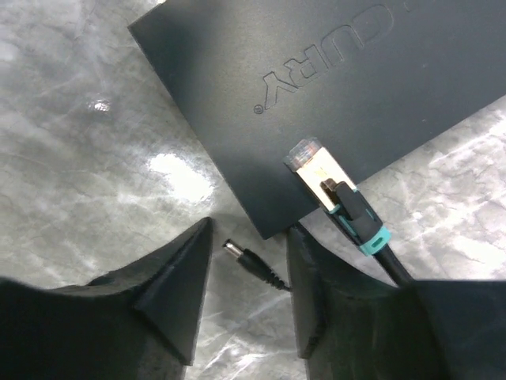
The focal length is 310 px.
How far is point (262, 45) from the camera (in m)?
0.116
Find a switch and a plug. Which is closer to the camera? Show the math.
Switch: at (353, 207), depth ≈ 9.2 cm
Plug: at (239, 256), depth ≈ 15.3 cm
Depths: 9.2 < 15.3
Closer to the camera: switch
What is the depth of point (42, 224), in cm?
15.6
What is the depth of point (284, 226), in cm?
12.5
